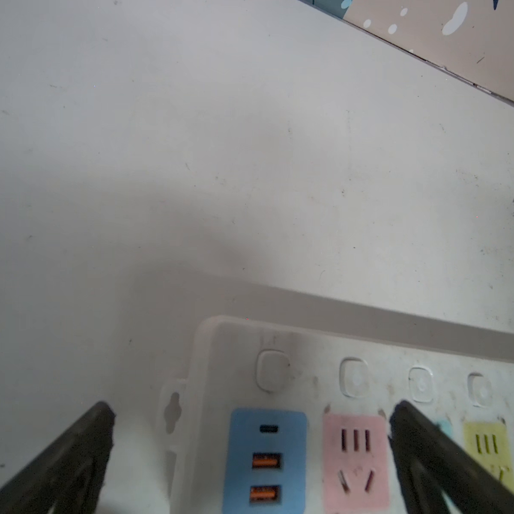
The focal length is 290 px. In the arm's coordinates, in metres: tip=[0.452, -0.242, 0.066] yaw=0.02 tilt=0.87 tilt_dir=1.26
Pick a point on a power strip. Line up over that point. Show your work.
Power strip: at (290, 397)
Where the gripper would land: (226, 407)
Error right in the picture ≈ 0.029 m
Error up in the picture ≈ 0.003 m
Picture right, in the arm's axes = (cos(yaw), sin(yaw)) = (cos(0.02), sin(0.02)) = (1.000, 0.020)
Picture up, in the arm's axes = (-sin(yaw), cos(yaw)) = (-0.020, 1.000)
Move = error right · picture right + error up · picture up = 0.029 · (1.000, 0.020) + 0.003 · (-0.020, 1.000) = (0.029, 0.004) m
Target = tip + move = (0.452, -0.242) + (0.029, 0.004) = (0.481, -0.238) m
Distance to move = √(0.029² + 0.004²) = 0.029 m
Lined up already (within 0.02 m)? 0.029 ≥ 0.02, so no
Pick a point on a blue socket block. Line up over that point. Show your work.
Blue socket block: at (264, 432)
Where the gripper would land: (226, 407)
Error right in the picture ≈ 0.017 m
Error up in the picture ≈ -0.008 m
Picture right, in the arm's axes = (cos(yaw), sin(yaw)) = (cos(0.02), sin(0.02)) = (1.000, 0.020)
Picture up, in the arm's axes = (-sin(yaw), cos(yaw)) = (-0.020, 1.000)
Move = error right · picture right + error up · picture up = 0.017 · (1.000, 0.020) + (-0.008) · (-0.020, 1.000) = (0.017, -0.008) m
Target = tip + move = (0.452, -0.242) + (0.017, -0.008) = (0.469, -0.250) m
Distance to move = √(0.017² + (-0.008)²) = 0.019 m
Lined up already (within 0.02 m)? 0.019 < 0.02, so yes
